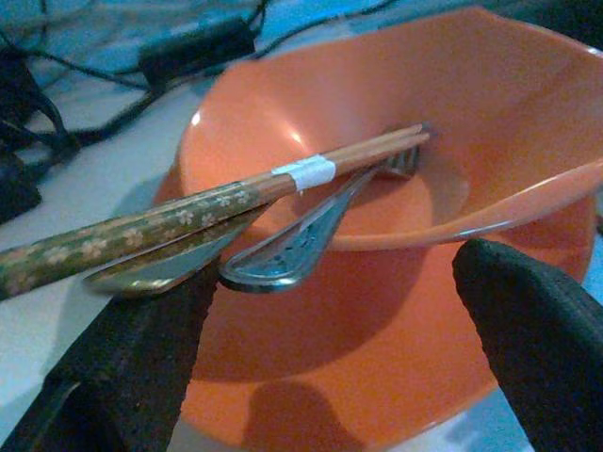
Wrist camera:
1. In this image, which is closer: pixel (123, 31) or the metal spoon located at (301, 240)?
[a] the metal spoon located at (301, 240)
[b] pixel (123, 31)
a
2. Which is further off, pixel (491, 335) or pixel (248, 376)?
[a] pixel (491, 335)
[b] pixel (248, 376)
b
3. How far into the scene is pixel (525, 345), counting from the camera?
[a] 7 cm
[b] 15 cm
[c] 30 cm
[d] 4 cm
a
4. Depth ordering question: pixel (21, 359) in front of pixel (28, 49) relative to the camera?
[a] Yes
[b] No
a
